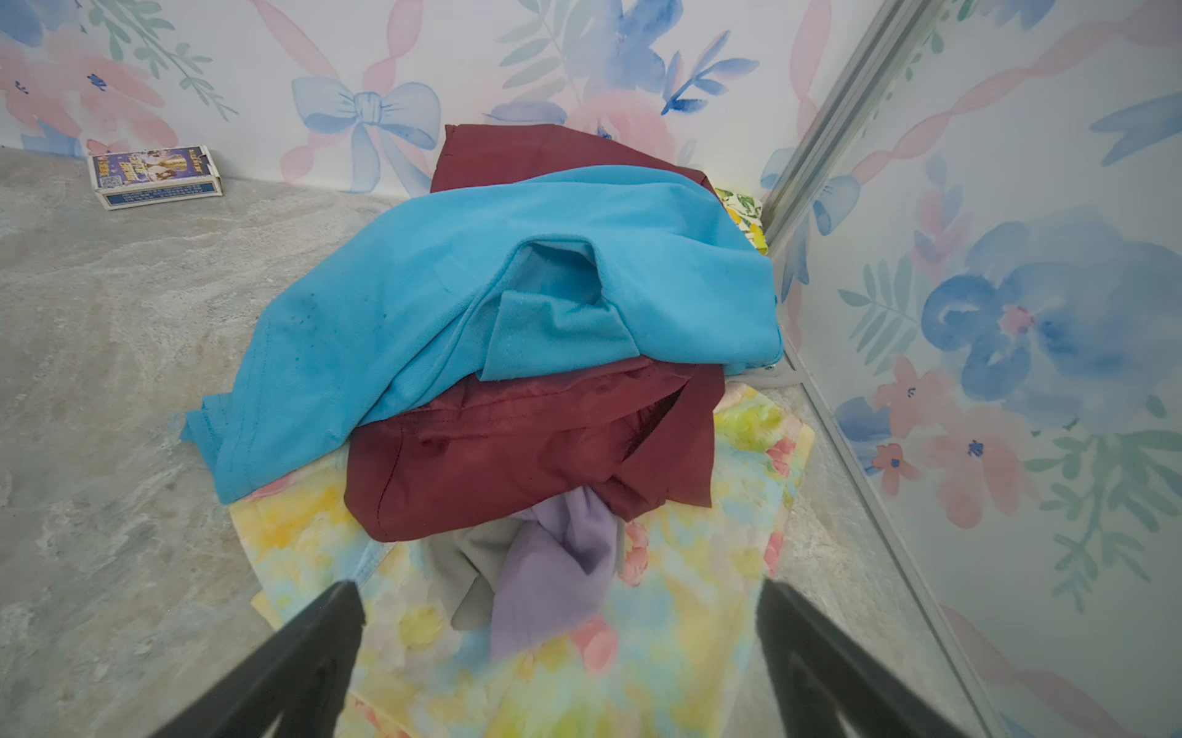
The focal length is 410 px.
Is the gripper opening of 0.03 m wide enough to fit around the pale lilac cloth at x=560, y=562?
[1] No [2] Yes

[1] No

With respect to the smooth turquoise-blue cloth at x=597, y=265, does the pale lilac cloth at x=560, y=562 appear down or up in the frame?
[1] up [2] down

[2] down

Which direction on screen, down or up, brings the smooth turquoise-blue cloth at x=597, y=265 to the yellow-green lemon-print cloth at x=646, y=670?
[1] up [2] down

[2] down

